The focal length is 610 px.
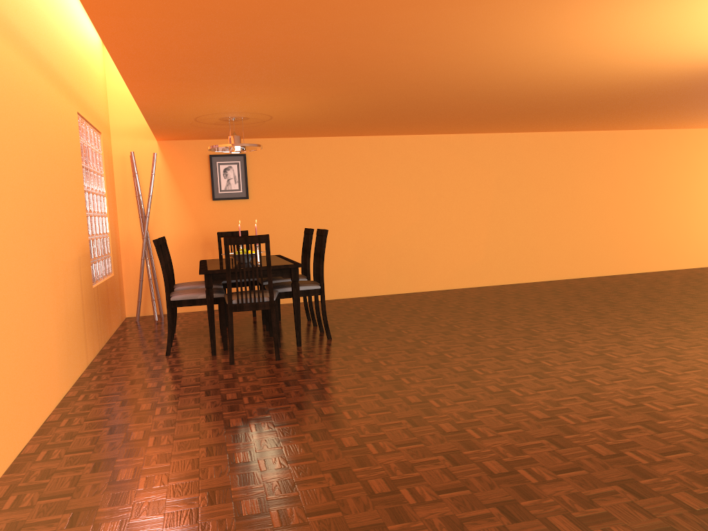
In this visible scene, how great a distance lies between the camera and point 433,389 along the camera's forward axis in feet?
10.1

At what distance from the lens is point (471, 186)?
6.84m

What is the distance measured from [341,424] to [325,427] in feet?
0.25

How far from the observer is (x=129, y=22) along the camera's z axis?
2.47m

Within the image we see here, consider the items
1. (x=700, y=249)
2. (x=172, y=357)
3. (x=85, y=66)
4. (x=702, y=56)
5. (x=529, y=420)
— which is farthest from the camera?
(x=700, y=249)

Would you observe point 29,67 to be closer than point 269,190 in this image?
Yes

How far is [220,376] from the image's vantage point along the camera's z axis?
3561 mm

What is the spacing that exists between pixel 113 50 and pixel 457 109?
2994 mm

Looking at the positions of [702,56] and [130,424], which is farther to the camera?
[702,56]

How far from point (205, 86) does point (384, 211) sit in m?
3.21

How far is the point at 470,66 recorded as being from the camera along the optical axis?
11.6 ft

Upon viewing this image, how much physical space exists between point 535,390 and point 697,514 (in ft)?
4.10

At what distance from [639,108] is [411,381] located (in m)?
3.87

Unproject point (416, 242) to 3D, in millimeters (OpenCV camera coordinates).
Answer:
(687, -254, 6730)

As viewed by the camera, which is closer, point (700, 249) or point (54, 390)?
point (54, 390)

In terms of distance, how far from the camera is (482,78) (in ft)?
12.8

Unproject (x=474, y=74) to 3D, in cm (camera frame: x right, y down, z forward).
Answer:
(74, -118, 377)

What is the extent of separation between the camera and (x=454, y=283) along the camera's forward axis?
22.5ft

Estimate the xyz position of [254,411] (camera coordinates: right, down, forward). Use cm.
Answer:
(-47, 69, 289)

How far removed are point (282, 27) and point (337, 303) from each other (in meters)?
3.85

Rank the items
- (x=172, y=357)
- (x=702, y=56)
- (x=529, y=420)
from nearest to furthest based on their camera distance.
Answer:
(x=529, y=420) → (x=702, y=56) → (x=172, y=357)

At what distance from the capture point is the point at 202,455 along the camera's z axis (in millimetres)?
2367

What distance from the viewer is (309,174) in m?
6.39
